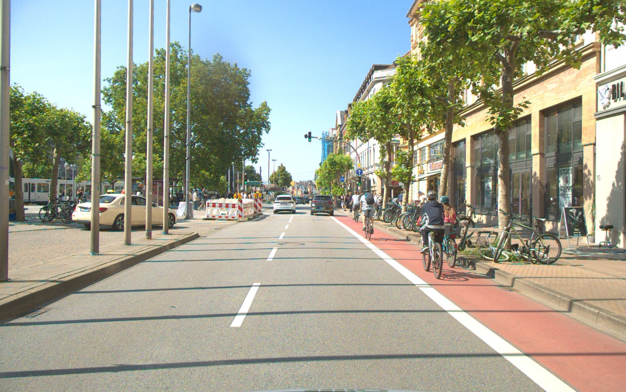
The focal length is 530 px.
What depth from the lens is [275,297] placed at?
307 inches

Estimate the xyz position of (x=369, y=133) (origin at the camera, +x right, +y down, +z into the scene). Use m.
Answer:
(2.71, -2.97, 27.81)

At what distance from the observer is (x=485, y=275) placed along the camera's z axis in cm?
1059

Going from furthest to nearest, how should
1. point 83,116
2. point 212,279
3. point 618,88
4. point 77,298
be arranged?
point 83,116, point 618,88, point 212,279, point 77,298

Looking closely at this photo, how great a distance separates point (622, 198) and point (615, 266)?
481cm

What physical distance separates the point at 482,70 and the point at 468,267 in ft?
21.5

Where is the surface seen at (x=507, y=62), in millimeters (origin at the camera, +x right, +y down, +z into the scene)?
(4739, -3105, 13192)

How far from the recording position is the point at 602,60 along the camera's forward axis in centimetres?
1675

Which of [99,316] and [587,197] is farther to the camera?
[587,197]

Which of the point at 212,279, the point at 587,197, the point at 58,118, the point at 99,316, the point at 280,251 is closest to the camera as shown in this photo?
the point at 99,316

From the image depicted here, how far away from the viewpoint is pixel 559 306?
7774 millimetres

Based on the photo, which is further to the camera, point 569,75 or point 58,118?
point 58,118

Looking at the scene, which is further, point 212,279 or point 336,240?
point 336,240

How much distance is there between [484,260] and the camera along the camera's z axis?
11875 mm

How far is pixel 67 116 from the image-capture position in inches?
976

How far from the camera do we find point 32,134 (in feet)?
75.7

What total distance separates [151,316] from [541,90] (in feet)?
60.7

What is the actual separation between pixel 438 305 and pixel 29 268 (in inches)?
291

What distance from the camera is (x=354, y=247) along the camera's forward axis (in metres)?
15.3

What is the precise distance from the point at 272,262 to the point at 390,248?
197 inches

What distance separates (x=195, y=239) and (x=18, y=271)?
859 cm

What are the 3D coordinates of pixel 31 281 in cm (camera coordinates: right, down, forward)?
(-452, 132, 830)

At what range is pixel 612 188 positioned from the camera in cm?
1590
